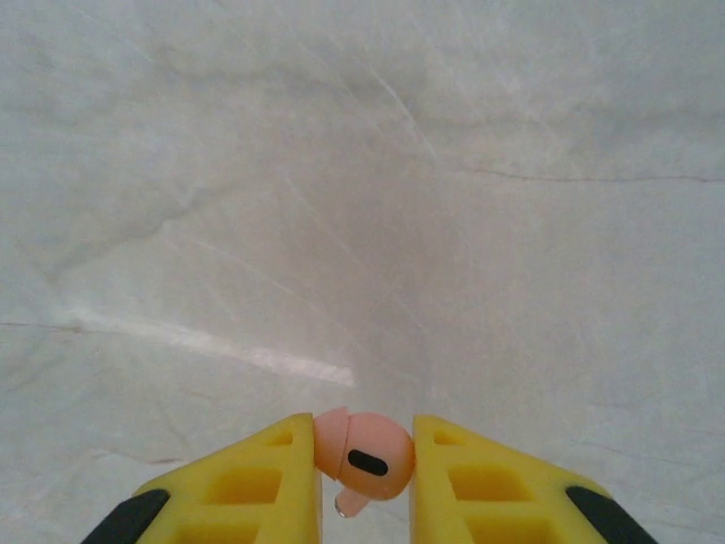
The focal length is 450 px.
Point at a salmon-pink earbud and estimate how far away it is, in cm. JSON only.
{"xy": [364, 450], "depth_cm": 8.2}
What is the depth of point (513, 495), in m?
0.067
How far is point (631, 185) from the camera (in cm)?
11.5
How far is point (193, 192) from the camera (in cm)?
11.8
